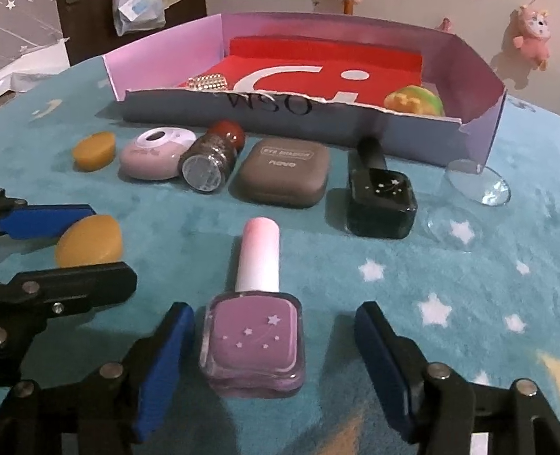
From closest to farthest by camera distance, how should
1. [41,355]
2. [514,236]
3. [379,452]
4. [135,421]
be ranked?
[135,421] < [379,452] < [41,355] < [514,236]

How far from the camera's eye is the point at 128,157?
18.5 cm

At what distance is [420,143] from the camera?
0.628ft

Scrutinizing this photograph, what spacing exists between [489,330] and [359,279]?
0.066m

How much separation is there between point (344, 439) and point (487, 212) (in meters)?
0.119

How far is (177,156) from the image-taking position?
185 mm

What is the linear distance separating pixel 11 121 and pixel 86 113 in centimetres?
18.2

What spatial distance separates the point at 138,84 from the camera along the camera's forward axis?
27.3 centimetres

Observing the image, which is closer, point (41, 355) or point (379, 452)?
point (379, 452)

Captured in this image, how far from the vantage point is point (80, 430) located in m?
0.050

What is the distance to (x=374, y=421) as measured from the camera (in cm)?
9.3

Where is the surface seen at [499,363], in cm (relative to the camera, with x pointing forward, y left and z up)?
(10.2, -9.1, -5.6)

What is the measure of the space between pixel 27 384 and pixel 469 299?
0.169 metres

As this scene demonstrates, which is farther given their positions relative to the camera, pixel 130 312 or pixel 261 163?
pixel 261 163

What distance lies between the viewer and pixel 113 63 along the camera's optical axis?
0.236 meters

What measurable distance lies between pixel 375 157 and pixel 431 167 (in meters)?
0.051

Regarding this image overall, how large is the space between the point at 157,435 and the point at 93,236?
0.095m

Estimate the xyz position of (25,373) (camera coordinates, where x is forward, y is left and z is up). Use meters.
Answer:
(0.100, 0.114, -0.066)

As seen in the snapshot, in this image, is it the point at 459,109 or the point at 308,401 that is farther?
the point at 459,109

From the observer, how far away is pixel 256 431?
9.3cm

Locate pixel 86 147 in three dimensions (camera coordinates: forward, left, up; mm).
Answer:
(210, 148, 61)

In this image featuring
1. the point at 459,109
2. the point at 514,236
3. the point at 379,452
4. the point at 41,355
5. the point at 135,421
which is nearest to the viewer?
the point at 135,421

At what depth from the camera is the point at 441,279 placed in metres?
0.136
